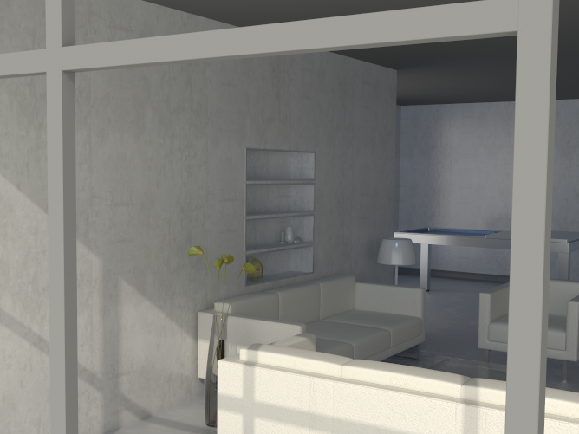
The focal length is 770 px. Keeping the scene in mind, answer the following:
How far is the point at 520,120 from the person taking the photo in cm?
112

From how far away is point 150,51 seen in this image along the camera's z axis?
4.95 ft

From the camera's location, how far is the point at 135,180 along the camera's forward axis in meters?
4.55

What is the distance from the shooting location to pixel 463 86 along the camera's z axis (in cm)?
867

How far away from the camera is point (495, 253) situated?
10.6 m

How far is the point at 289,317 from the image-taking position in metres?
5.57

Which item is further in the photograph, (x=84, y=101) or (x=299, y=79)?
(x=299, y=79)

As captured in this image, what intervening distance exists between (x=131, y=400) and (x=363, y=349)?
1600mm

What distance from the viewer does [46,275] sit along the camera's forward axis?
4.04 metres

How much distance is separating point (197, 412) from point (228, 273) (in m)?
1.00

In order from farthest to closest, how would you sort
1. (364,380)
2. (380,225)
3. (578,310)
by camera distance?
(380,225) → (578,310) → (364,380)

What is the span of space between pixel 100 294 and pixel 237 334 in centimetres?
94

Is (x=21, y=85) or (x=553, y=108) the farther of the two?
(x=21, y=85)

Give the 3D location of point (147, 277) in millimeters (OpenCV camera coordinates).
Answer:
(-857, 368, 4670)

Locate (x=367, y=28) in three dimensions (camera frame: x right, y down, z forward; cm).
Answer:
(13, -31, 125)

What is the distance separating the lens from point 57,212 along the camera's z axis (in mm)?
1678

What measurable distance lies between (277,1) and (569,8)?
173 centimetres

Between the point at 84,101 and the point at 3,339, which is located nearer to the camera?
the point at 3,339

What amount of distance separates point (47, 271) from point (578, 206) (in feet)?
25.6

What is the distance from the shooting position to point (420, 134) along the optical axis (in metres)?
11.2

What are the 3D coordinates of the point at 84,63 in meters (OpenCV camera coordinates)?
(-0.42, -0.32, 1.61)

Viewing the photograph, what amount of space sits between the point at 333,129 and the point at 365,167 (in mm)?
665

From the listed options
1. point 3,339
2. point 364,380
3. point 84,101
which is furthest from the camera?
point 84,101
